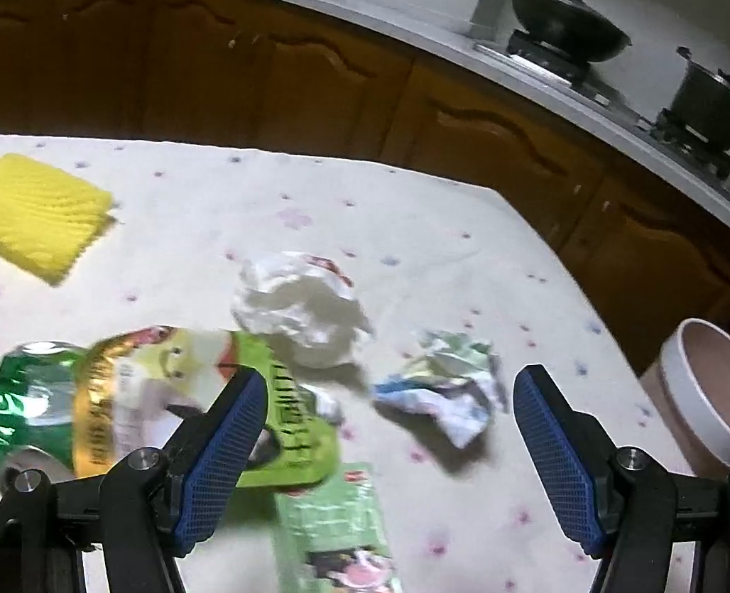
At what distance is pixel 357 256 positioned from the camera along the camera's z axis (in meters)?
0.362

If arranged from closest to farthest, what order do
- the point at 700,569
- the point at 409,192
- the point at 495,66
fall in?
the point at 700,569 → the point at 409,192 → the point at 495,66

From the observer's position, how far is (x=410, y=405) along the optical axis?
24.2 cm

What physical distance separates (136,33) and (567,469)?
4.843ft

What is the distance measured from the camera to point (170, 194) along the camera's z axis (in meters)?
0.346

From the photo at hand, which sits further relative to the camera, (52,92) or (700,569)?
(52,92)

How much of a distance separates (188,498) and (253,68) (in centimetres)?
112.5

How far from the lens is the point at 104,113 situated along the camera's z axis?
3.640 ft

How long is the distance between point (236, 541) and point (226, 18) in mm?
1190

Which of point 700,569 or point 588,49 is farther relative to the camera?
point 588,49

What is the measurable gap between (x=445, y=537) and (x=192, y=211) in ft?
0.993

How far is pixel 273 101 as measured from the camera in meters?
1.004

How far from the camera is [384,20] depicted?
790mm

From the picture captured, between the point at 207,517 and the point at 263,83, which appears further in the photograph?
the point at 263,83

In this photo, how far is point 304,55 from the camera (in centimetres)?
91.5

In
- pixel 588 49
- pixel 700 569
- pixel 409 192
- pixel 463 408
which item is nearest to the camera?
pixel 700 569

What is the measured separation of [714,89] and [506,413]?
0.989 m

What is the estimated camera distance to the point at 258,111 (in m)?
1.034

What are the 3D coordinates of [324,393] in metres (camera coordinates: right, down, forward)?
(-0.022, 0.053, 0.235)

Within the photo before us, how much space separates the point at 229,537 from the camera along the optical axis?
0.180 m

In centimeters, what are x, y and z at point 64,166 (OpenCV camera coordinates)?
(-28.7, -11.5, 33.1)

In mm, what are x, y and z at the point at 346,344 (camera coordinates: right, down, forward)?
(-11, 27, 244)

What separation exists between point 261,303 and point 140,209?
0.167 m
